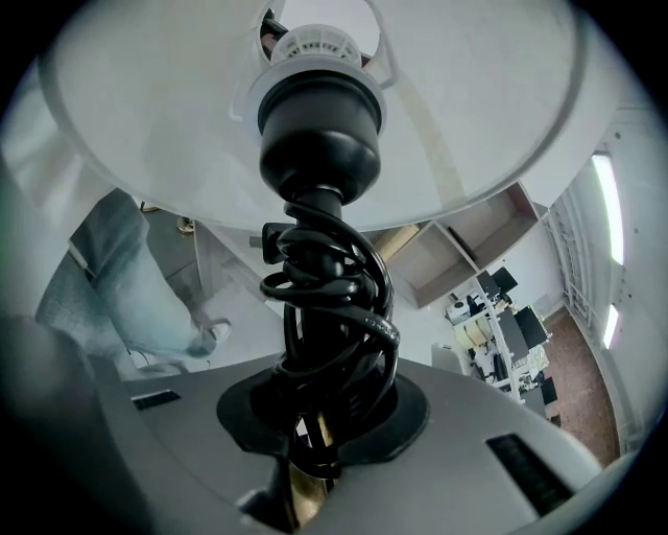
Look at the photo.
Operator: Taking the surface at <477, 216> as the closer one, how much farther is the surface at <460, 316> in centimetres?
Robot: ~197.6cm
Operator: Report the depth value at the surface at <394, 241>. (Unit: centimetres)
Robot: ~49.8cm
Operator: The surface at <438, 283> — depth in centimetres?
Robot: ~61.9cm
